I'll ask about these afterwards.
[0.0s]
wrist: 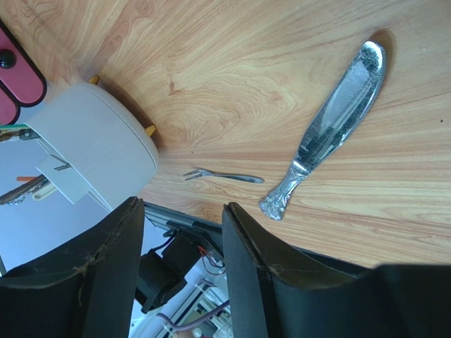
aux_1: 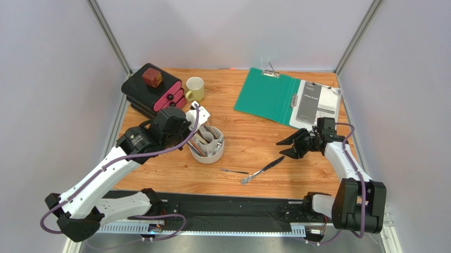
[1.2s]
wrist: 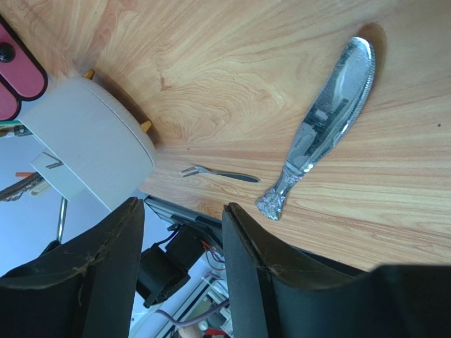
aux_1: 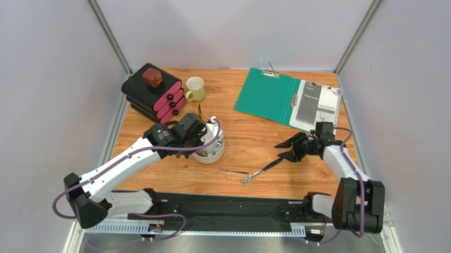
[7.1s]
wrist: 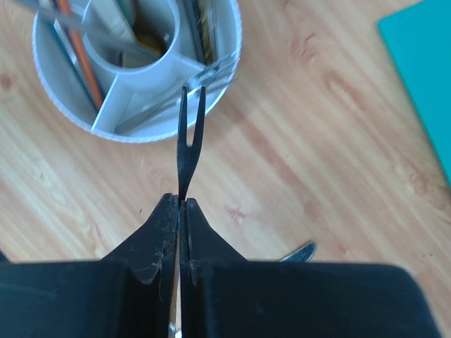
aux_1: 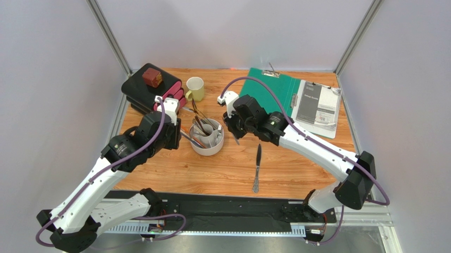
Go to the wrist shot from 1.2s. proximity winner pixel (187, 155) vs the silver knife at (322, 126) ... The silver knife at (322, 126).
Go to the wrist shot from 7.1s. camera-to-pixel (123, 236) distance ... 0.344m.
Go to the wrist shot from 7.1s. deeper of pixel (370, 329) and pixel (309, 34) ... Pixel (309, 34).
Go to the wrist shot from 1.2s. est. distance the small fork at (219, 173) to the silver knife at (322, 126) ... 0.180m.
